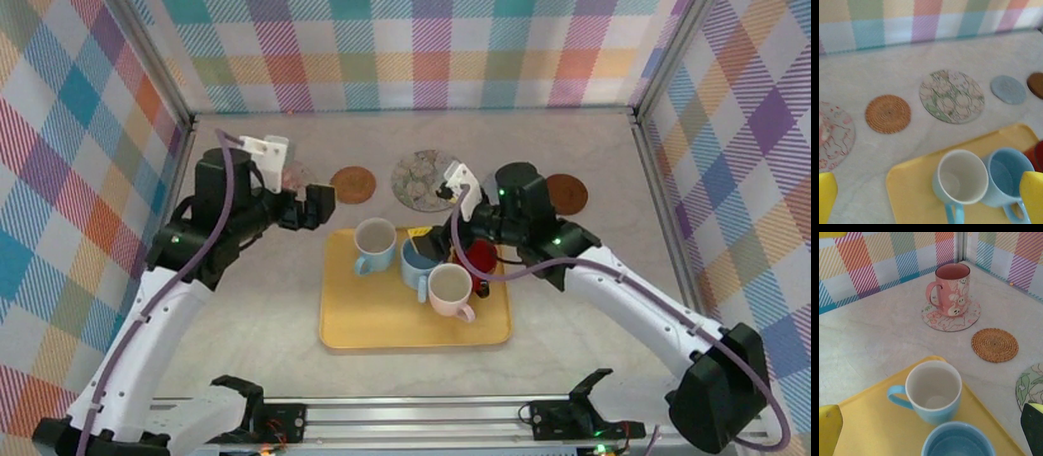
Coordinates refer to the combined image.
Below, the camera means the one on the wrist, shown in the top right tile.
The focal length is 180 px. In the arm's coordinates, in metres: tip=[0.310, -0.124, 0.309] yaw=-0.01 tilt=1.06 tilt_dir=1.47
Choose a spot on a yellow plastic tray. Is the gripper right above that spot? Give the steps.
Yellow plastic tray: pixel (908, 189)
Spot straight below the gripper: (901, 220)
Error right in the image ≈ 0.009 m
Error up in the image ≈ 0.053 m
Image right, in the arm's axes = (cos(yaw), sin(yaw)) = (cos(-0.01), sin(-0.01)) = (1.000, -0.010)
Image up, in the arm's axes = (-sin(yaw), cos(yaw)) = (0.010, 1.000)
Move = error right × image right + error up × image up = 0.009 × (1.000, -0.010) + 0.053 × (0.010, 1.000) = (0.010, 0.053) m
New position = tip + move = (0.310, -0.124) + (0.010, 0.053) = (0.320, -0.071) m
Distance to move = √(0.010² + 0.053²) = 0.054 m
Lined up (within 0.02 m)? 0.054 ≥ 0.02, so no
